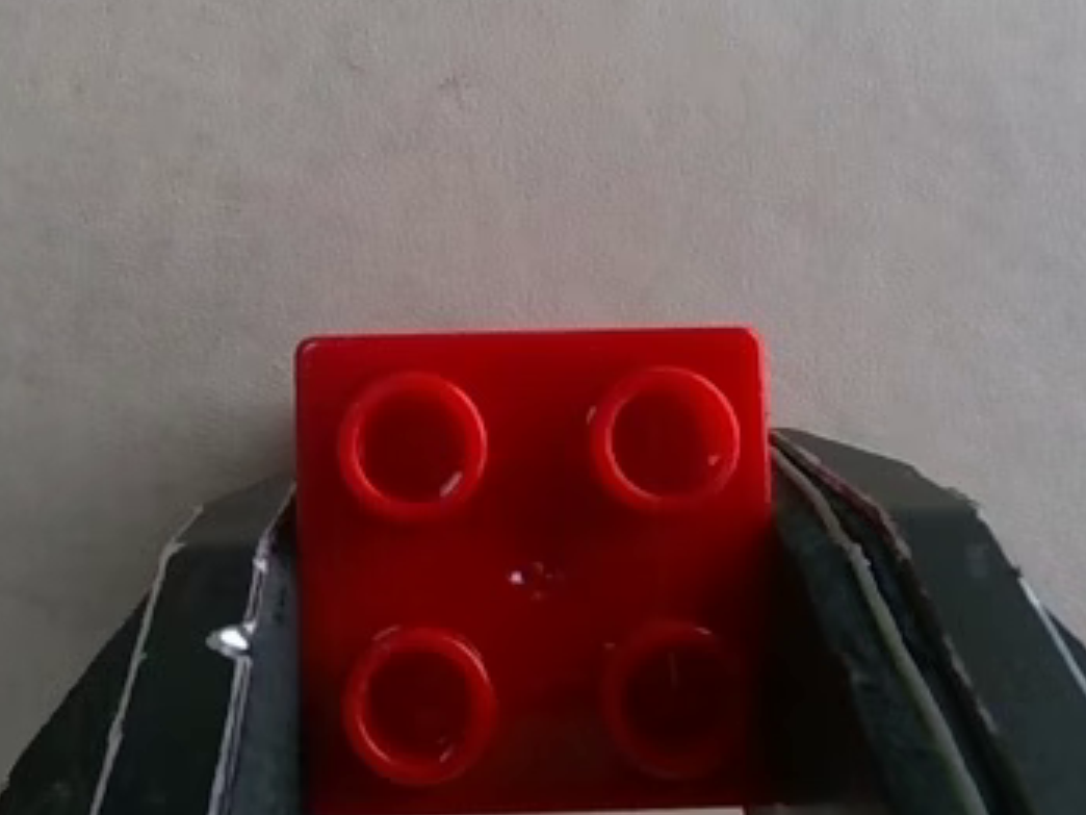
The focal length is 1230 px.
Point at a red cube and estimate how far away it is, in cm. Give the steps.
Location: (528, 563)
Opposite edges: (531, 333), (542, 814)
Size in pixels = √((542 - 531)² + (814 - 333)²) = 481 px
Actual size ≈ 3.1 cm
Depth = focal length × actual size / size in pixels = 1230 × 3.1 / 481 = 7.9 cm
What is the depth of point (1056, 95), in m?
0.12
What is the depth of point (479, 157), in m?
0.12
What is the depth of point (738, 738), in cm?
7.8
